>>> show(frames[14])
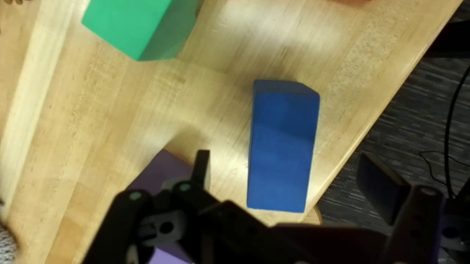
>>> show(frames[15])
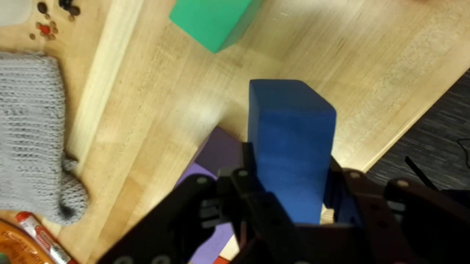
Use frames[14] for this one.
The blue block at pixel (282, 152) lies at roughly 161mm from the camera.
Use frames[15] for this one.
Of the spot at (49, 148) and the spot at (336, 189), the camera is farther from the spot at (49, 148).
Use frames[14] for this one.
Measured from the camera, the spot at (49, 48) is 229mm away.
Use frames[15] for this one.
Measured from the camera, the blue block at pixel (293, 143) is 129mm away.
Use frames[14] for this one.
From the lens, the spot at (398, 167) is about 1307mm away.
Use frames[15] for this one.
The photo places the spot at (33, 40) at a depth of 275mm.
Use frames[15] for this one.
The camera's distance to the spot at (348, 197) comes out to 111mm.
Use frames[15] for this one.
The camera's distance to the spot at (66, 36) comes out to 267mm.
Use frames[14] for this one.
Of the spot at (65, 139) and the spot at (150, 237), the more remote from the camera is the spot at (65, 139).
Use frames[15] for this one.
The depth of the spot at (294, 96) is 149mm.
